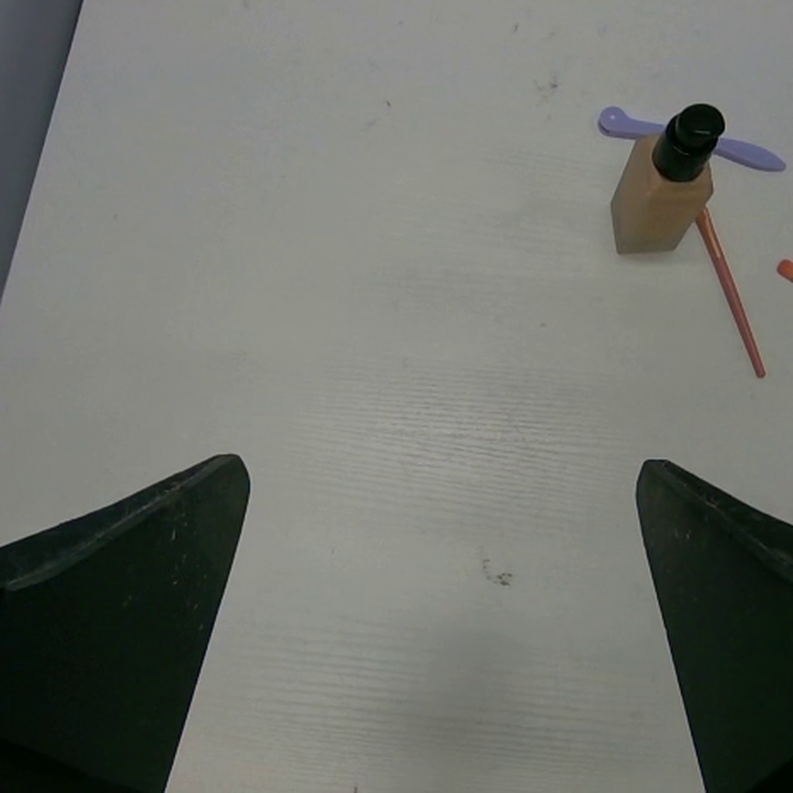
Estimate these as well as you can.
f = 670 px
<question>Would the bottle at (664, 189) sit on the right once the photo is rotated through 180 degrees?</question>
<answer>No</answer>
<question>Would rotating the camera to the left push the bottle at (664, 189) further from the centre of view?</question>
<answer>Yes</answer>
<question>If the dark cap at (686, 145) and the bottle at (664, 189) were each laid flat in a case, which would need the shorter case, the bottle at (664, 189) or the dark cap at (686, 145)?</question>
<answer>The dark cap</answer>
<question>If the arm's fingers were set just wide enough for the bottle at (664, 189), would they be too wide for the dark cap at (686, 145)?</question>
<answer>Yes</answer>
